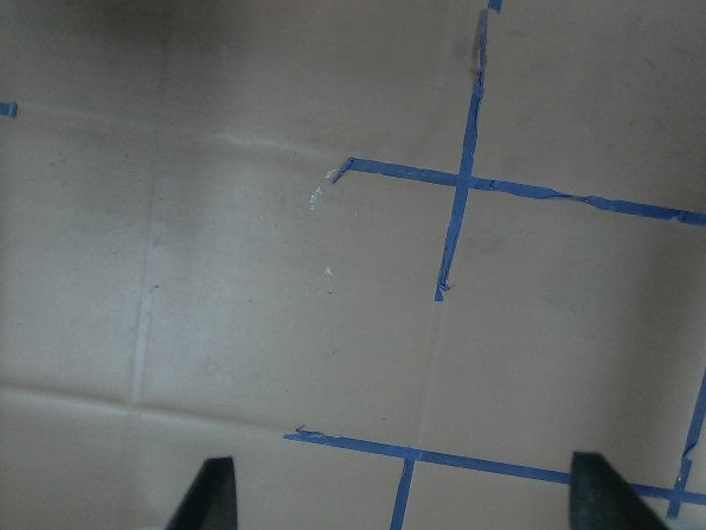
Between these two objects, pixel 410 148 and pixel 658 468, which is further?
pixel 658 468

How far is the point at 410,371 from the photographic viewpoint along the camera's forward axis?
47.5 cm

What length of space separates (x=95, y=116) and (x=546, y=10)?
37.3 centimetres

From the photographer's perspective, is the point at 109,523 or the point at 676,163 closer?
the point at 676,163

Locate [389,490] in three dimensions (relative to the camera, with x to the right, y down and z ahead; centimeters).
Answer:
(3.2, 20.1, 49.0)

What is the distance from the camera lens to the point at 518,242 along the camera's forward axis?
457 mm

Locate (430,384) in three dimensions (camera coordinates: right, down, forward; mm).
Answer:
(67, 104, 476)

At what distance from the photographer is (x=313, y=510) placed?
1.624ft

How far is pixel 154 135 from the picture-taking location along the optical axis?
45.5 cm

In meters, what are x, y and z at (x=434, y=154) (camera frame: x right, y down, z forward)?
(0.066, -0.090, 0.450)

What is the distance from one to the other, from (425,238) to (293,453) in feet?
0.730

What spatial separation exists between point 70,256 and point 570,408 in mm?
448

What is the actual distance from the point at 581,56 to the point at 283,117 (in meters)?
0.242

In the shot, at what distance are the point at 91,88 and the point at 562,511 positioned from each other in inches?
21.33

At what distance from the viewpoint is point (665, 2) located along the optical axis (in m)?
0.428

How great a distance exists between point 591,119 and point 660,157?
0.065 metres

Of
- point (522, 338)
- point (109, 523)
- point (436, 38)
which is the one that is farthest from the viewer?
point (109, 523)

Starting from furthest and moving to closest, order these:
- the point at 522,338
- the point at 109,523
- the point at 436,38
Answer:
the point at 109,523 > the point at 522,338 > the point at 436,38

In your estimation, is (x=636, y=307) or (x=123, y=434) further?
(x=123, y=434)

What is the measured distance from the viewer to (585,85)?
439 mm

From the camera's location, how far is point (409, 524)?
494 millimetres

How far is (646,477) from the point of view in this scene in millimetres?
481

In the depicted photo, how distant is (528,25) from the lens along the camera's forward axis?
43.4cm
